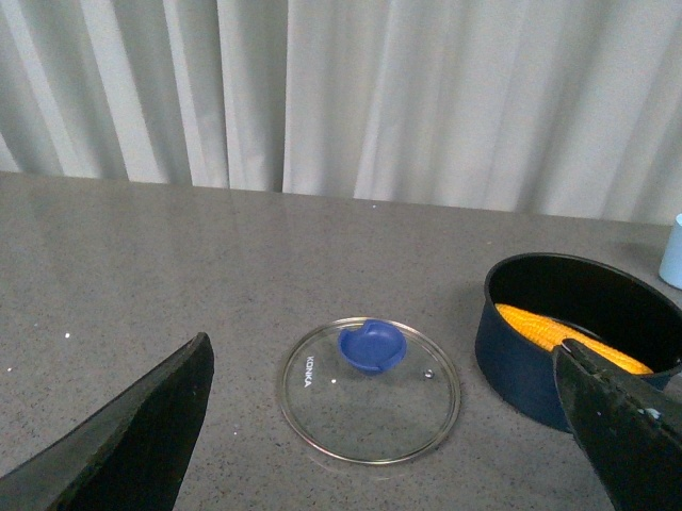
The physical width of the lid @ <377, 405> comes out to 16.6 centimeters.
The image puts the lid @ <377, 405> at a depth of 38.1 centimeters.
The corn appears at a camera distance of 38.0 centimeters.
